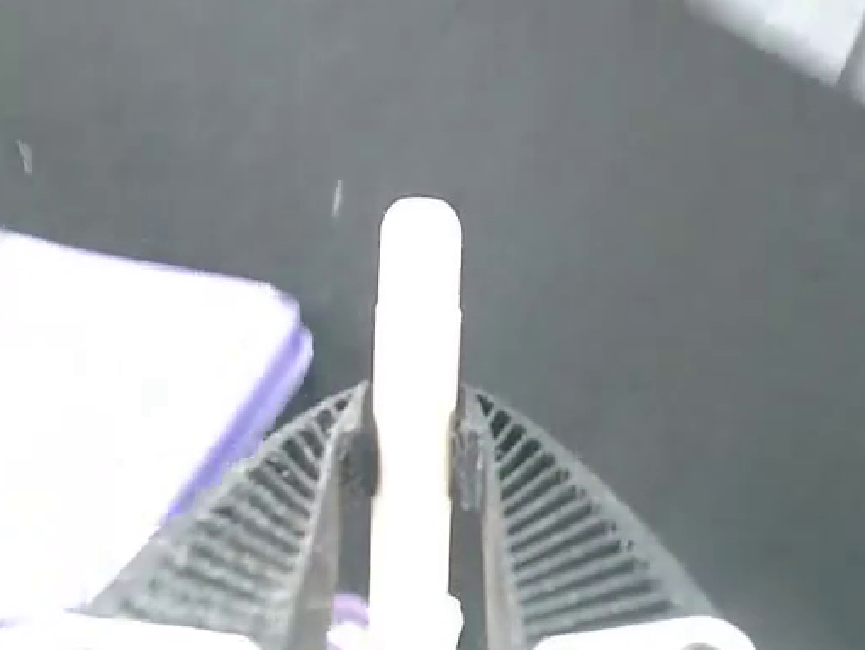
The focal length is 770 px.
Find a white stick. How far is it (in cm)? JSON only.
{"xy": [416, 350], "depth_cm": 12.9}
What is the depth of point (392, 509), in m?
0.131
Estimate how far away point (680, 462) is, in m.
0.301
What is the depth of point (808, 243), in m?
0.329
